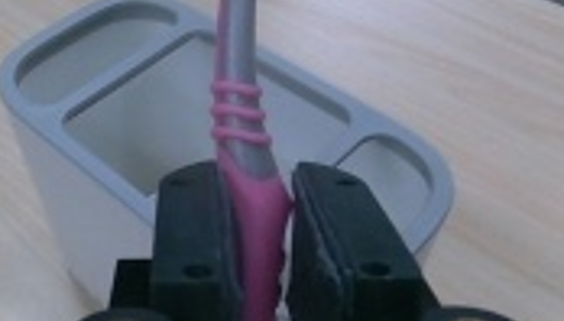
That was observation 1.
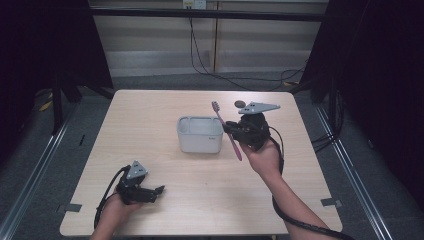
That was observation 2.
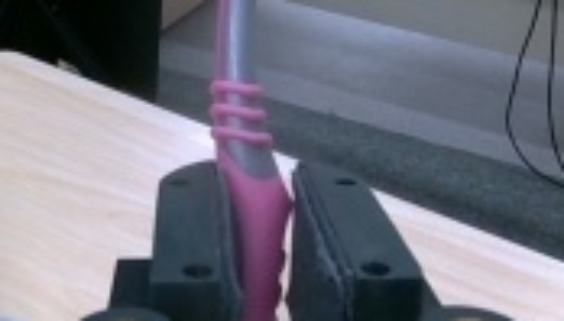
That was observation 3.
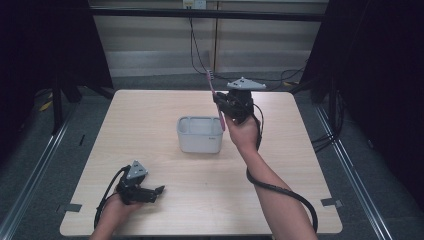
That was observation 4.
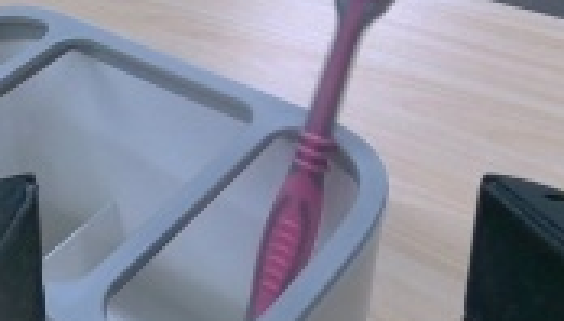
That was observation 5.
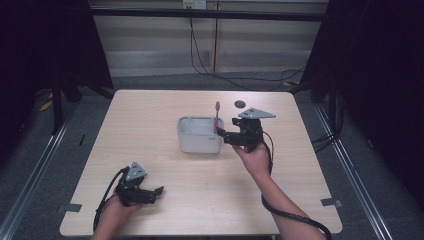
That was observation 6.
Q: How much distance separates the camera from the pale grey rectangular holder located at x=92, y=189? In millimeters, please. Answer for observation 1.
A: 212
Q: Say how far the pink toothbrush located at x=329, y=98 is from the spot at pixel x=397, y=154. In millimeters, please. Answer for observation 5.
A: 173
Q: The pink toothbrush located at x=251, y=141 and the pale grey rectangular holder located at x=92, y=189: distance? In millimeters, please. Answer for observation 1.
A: 125
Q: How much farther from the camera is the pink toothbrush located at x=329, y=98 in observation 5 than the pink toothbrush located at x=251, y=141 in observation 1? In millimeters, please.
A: 65
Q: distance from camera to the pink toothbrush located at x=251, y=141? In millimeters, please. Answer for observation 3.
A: 101
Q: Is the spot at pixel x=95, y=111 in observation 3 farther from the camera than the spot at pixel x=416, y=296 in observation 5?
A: yes
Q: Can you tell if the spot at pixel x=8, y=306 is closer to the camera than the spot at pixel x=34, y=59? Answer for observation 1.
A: no
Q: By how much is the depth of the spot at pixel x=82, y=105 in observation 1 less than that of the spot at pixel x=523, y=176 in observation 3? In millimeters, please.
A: 1410
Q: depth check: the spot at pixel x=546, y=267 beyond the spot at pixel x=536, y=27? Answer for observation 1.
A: no
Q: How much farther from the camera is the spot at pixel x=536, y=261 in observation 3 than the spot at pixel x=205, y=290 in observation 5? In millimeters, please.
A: 188
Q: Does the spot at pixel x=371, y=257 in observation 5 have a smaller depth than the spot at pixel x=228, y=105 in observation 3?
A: no
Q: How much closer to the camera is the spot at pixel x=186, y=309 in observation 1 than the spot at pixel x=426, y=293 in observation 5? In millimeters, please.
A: 200
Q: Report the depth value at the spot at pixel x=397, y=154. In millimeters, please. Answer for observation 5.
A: 333
